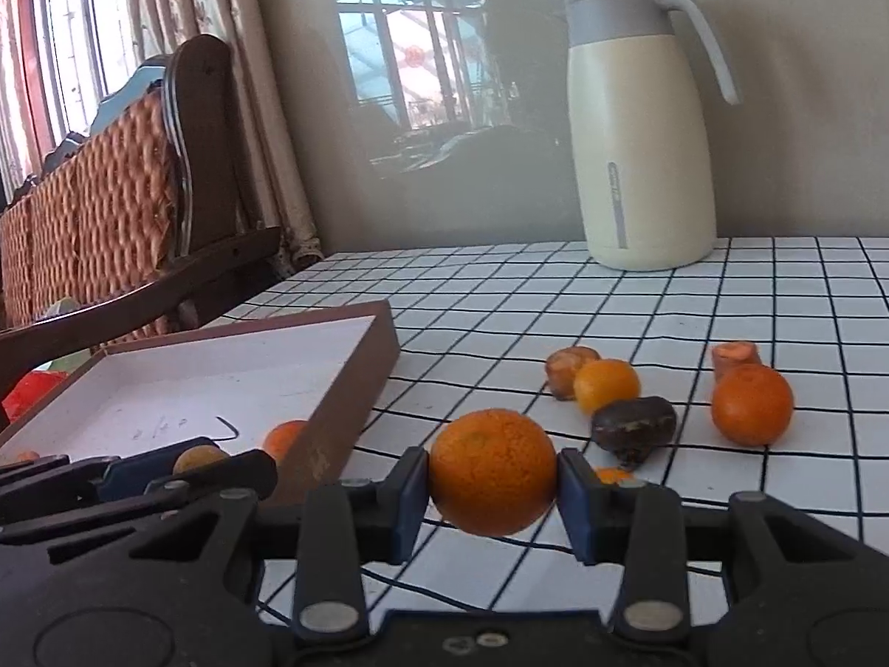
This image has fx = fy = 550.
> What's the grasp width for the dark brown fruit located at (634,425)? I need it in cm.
I'd put it at 3.8cm.
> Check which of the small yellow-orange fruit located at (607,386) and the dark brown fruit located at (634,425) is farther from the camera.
The small yellow-orange fruit is further.
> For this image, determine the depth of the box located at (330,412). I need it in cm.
Its depth is about 29.3cm.
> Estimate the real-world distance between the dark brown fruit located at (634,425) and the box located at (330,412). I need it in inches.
It's about 6.4in.
